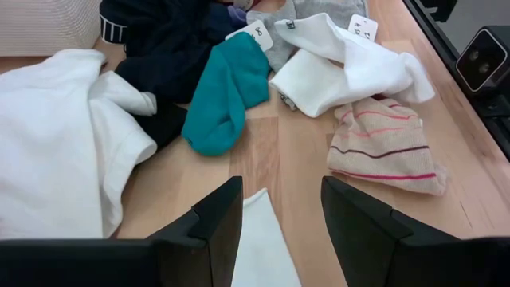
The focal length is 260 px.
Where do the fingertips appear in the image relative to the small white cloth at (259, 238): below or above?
above
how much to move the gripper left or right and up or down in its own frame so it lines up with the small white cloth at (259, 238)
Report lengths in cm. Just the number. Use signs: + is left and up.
[0.9, -7.5]
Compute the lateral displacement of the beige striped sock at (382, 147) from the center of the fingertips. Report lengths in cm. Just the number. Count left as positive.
-9.0
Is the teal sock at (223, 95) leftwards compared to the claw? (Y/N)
Y
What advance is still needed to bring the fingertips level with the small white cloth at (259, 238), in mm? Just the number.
60
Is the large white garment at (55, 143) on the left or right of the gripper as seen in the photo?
left
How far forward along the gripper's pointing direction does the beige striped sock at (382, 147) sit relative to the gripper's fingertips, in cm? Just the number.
9.7
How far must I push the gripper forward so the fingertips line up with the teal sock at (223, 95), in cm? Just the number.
16.4
